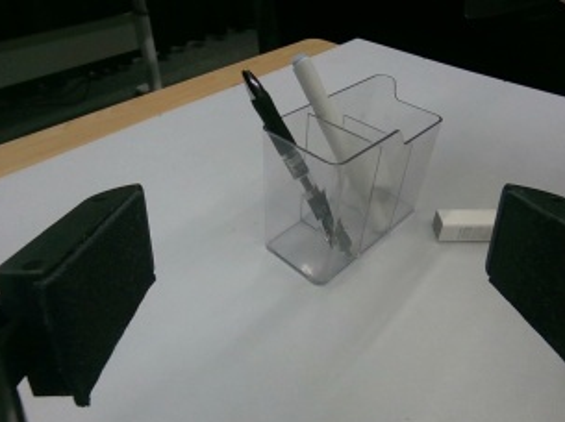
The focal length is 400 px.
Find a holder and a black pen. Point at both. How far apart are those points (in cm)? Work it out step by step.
Holder: pixel (365, 152), depth ≈ 22.8 cm
Black pen: pixel (265, 106), depth ≈ 23.4 cm
Offset in the image plane ≈ 6.4 cm
Depth offset = 23.4 − 22.8 = 0.6 cm
Straight-line distance = √(offset in the image plane² + depth offset²) = √(6.4² + 0.6²) = 6.4 cm
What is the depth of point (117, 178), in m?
0.373
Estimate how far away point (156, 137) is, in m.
0.429
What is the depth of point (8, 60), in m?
1.440
